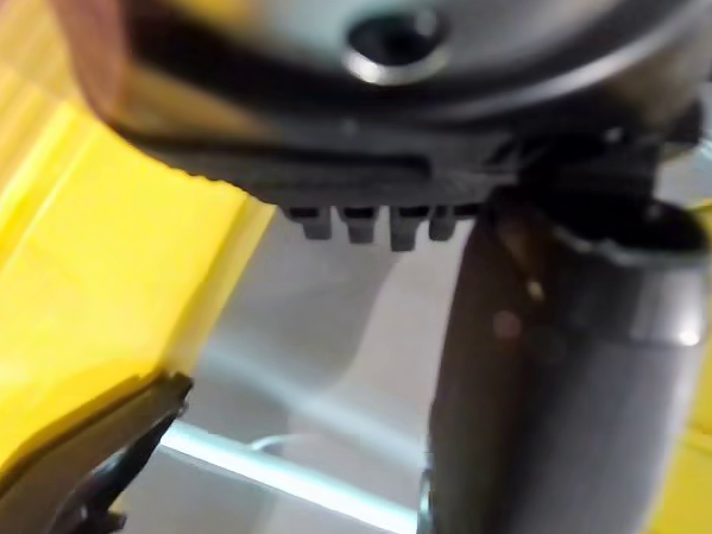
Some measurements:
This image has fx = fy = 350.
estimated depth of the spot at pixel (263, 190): 2.8 in.
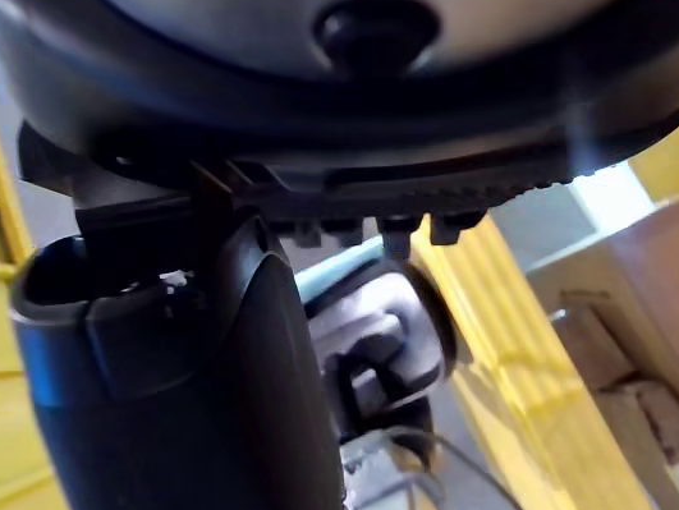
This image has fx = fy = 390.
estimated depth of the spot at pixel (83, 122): 2.1 in.
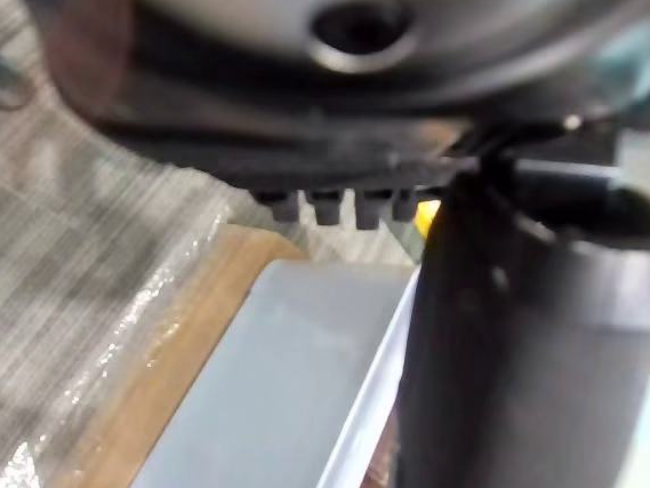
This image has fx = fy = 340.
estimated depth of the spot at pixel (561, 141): 2.0 in.
